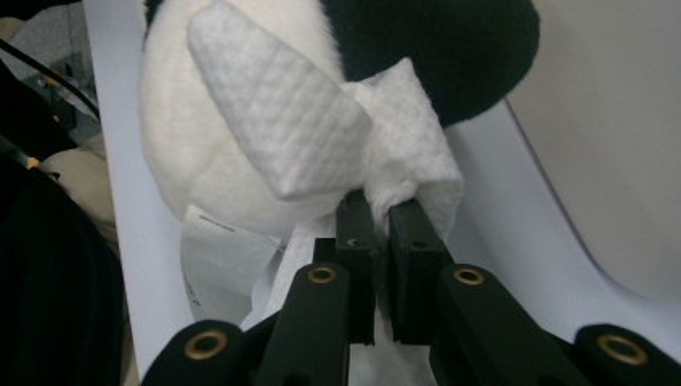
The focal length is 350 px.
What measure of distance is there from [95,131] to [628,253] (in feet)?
4.47

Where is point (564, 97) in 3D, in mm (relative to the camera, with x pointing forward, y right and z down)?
(212, 137, -58)

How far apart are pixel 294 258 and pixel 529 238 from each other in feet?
0.50

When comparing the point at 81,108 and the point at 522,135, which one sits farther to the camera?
the point at 81,108

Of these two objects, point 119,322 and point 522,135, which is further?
point 119,322

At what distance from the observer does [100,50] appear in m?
0.31

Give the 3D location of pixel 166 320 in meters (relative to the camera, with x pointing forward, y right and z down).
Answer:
(0.209, -0.105, 0.077)

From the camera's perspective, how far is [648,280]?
0.574ft

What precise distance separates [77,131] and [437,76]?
1.37m

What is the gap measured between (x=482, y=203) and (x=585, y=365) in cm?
16.5

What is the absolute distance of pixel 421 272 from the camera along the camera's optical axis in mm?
74

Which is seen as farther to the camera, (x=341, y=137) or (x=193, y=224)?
(x=193, y=224)

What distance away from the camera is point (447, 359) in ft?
0.23

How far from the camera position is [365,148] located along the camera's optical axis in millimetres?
99

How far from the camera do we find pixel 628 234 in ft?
0.59

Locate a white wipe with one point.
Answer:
(322,137)

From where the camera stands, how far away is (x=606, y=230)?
184mm

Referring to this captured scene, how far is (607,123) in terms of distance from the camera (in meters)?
0.20
